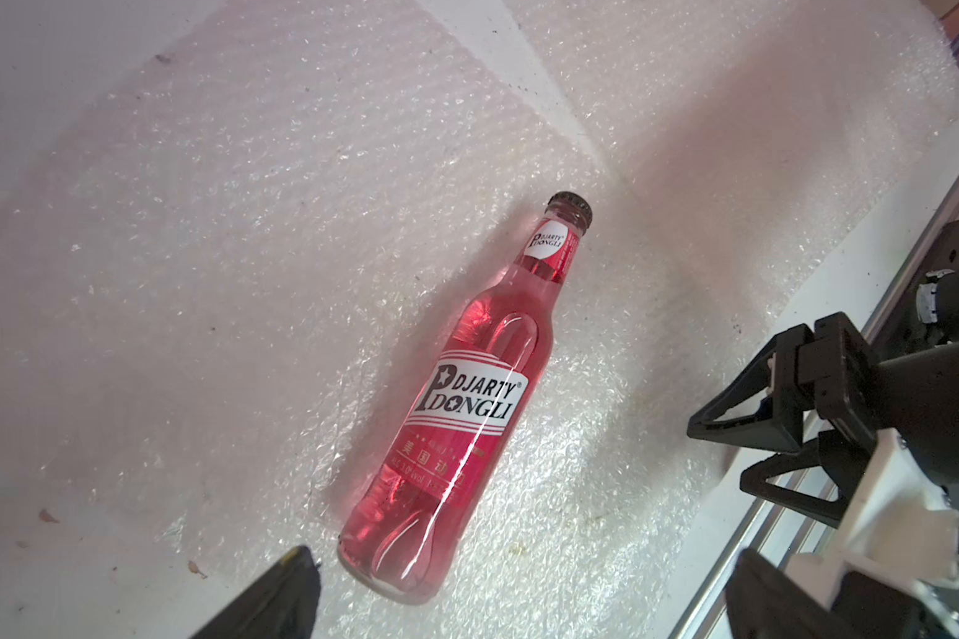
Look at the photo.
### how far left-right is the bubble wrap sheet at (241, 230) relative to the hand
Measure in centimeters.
14.3 centimeters left

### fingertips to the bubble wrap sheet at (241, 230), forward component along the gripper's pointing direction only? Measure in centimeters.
~15.5 centimeters

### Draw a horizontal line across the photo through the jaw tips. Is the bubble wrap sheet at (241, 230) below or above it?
above

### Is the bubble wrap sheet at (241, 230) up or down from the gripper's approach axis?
up

